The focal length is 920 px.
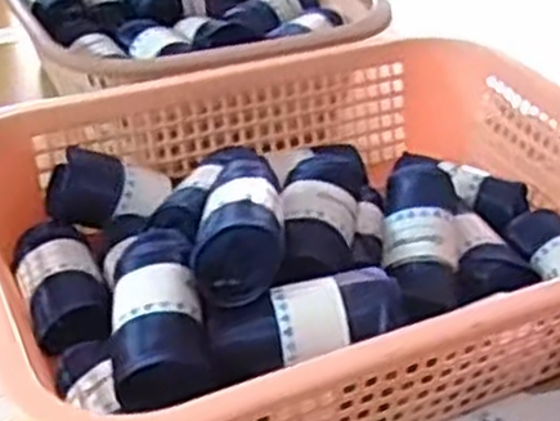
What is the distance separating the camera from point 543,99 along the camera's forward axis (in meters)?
0.593

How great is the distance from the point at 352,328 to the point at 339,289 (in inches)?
0.83

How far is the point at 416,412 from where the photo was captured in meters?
0.454

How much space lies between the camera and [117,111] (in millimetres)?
591

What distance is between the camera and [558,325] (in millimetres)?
467

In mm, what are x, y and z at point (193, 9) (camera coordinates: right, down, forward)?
(-71, -165, 762)

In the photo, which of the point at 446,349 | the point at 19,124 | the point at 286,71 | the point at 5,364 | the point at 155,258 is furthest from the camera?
the point at 286,71

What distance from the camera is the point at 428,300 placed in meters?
0.511

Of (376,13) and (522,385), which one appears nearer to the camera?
(522,385)

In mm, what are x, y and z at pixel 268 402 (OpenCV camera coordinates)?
(-5, 84, 400)

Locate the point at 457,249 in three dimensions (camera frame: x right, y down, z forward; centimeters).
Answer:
(10.4, 2.3, 53.3)

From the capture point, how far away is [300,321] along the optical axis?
441mm

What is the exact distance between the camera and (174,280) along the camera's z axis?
45.2cm

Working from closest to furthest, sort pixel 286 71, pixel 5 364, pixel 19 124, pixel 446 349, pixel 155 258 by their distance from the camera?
pixel 5 364
pixel 446 349
pixel 155 258
pixel 19 124
pixel 286 71

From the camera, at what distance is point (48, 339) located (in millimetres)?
510

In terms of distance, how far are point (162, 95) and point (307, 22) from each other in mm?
158

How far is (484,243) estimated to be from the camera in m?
0.542

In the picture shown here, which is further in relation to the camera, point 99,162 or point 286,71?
point 286,71

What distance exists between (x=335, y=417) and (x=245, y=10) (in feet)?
1.298

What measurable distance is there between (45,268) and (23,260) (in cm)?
1.9

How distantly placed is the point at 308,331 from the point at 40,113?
23.6cm

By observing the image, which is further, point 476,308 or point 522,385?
point 522,385

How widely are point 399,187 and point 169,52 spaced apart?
0.218 meters
